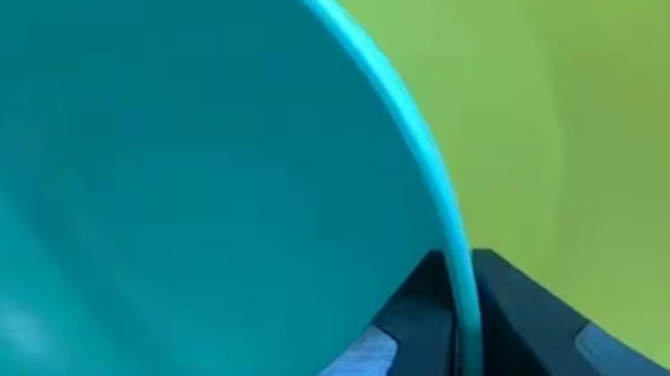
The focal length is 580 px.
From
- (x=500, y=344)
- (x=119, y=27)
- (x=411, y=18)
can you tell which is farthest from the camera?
(x=411, y=18)

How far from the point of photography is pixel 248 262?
0.449 feet

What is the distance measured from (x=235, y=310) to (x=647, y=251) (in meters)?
0.111

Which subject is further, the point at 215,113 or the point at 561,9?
the point at 561,9

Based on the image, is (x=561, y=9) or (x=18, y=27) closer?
(x=18, y=27)

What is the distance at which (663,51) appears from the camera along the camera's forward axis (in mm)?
142

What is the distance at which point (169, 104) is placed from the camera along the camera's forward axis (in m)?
0.129

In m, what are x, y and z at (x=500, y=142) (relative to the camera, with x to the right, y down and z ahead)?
(0.049, -0.014, 0.168)

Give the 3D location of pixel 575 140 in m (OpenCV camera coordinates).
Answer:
(0.070, -0.014, 0.160)

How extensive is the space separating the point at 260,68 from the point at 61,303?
0.261ft

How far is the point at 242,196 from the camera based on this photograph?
132 millimetres

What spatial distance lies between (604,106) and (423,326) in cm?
11.1

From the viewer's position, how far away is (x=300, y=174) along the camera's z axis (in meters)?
0.122

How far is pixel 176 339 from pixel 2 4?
0.269 ft

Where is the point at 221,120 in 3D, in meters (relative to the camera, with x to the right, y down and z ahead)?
(-0.023, -0.014, 0.126)

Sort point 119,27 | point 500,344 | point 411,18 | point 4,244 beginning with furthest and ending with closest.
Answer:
point 411,18 → point 4,244 → point 119,27 → point 500,344

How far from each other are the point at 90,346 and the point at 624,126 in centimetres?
14.9

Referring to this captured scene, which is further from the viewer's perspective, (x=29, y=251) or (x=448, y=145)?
(x=448, y=145)

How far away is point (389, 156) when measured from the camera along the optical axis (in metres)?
0.108

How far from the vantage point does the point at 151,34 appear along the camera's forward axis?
0.121 meters

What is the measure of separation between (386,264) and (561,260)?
0.074 m

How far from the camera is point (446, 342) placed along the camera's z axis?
0.069 metres

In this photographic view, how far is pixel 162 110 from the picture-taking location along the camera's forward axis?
0.428ft
